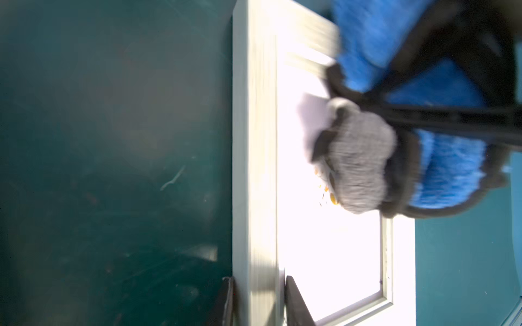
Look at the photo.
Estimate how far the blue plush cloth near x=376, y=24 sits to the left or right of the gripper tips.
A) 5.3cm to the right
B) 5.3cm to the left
A
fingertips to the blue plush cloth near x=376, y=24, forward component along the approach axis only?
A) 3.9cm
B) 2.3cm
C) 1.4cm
A
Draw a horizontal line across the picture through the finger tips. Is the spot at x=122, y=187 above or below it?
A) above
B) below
A
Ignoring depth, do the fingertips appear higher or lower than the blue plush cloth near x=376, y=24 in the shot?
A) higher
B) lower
B
